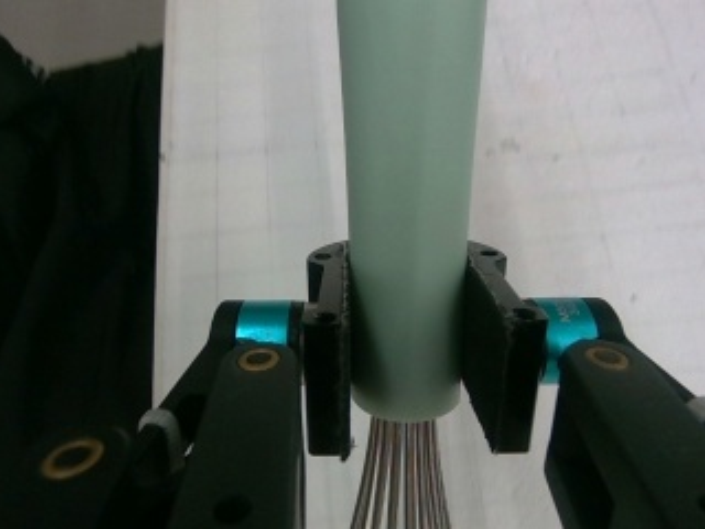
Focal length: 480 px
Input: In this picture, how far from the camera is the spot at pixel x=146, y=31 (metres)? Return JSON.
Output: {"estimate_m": 1.164}
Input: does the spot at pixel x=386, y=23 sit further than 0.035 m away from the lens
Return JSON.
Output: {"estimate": true}
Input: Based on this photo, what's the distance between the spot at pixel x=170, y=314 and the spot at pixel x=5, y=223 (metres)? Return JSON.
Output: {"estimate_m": 0.195}
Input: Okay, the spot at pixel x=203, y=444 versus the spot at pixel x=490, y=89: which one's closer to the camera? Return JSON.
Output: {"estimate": "spot at pixel x=203, y=444"}
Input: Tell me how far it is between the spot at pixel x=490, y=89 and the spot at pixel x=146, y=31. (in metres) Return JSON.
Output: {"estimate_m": 1.199}
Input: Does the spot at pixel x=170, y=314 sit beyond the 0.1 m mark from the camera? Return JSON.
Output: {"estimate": true}
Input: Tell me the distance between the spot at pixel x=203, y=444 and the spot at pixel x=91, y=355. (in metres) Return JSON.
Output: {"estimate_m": 0.286}
